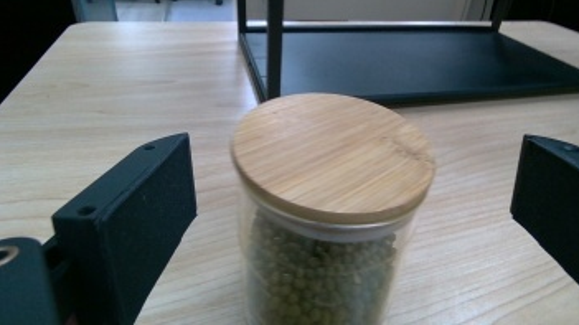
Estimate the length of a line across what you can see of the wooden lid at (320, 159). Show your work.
Physical size ≈ 6.4 cm
Opposite edges: (233, 159), (433, 159)
Apparent size = 433 − 233 = 200 px
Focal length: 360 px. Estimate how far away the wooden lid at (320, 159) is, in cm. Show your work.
Distance = focal length × physical size / apparent size = 360 × 6.4 / 200 = 11.5 cm
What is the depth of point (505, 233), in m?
0.208
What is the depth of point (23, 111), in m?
0.271
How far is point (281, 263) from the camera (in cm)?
11.1
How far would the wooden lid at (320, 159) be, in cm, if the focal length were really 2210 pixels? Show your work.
Distance = focal length × physical size / apparent size = 2210 × 6.4 / 200 = 70.7 cm
